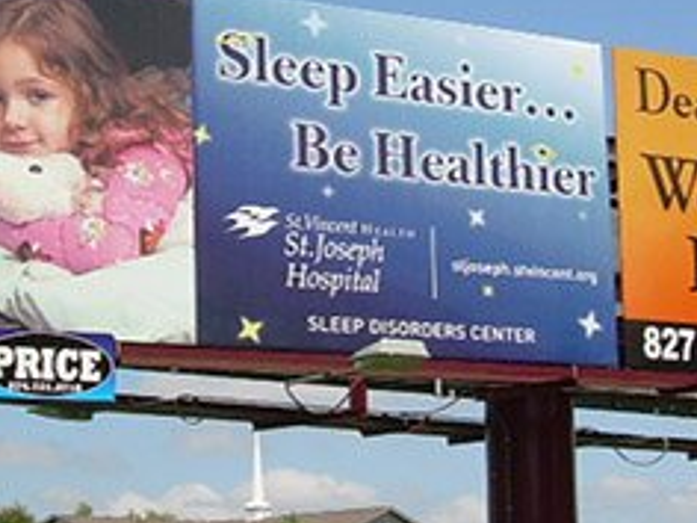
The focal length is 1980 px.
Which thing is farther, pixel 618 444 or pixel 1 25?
pixel 618 444

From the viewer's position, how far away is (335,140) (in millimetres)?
22010

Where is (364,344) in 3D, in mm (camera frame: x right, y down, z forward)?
(178, 900, 21604)

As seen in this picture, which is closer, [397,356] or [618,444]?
[397,356]

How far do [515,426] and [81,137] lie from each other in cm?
660

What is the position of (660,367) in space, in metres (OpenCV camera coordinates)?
(3.69, 1.26, 23.31)

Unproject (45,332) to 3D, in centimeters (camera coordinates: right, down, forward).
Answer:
(-296, 70, 1971)

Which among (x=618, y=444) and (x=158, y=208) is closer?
(x=158, y=208)

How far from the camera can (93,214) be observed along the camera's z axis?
2075 centimetres

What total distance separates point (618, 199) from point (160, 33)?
5.85m

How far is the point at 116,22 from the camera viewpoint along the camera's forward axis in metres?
21.4

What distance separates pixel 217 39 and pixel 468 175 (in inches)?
128

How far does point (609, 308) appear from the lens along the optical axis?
23.1 meters

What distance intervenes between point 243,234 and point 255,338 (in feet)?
3.70

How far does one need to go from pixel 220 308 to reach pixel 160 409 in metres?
2.27

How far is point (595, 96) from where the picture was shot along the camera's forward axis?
23.7 metres

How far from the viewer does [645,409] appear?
25.7 meters

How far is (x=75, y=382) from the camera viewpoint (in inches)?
776

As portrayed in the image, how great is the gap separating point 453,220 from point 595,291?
79.0 inches

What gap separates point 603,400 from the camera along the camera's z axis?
25435 mm

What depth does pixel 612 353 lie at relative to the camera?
23.1 metres
